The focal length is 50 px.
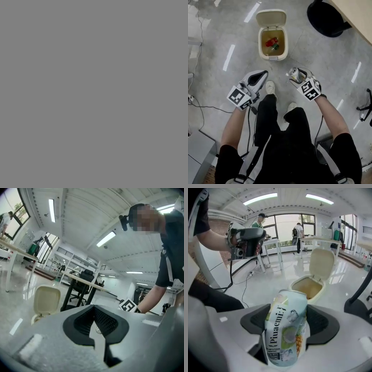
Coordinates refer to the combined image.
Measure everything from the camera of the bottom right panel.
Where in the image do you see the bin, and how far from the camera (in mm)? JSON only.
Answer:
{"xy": [299, 284], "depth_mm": 439}

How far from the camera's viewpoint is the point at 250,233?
0.11m

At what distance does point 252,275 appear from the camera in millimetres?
1512

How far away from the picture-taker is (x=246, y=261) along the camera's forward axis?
2740mm

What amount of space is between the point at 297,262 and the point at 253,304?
1666mm

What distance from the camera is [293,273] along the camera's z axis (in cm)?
121.3

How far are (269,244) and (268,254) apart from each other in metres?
2.47

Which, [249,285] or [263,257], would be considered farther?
[263,257]

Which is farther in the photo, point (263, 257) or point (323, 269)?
point (263, 257)

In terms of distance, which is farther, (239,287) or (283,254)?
(283,254)

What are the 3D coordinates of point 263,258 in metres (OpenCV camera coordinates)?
(-1.008, -1.243, 3.054)

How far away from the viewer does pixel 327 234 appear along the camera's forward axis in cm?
179.9

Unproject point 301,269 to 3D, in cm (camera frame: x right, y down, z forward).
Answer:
(52.5, -26.0, 127.5)

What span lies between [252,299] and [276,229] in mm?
3838

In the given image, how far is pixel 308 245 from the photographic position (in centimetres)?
278.9

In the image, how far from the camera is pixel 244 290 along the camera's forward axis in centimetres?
107.5

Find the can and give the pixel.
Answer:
(286,332)

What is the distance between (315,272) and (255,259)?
11.803 feet

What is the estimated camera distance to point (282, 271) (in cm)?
136.7
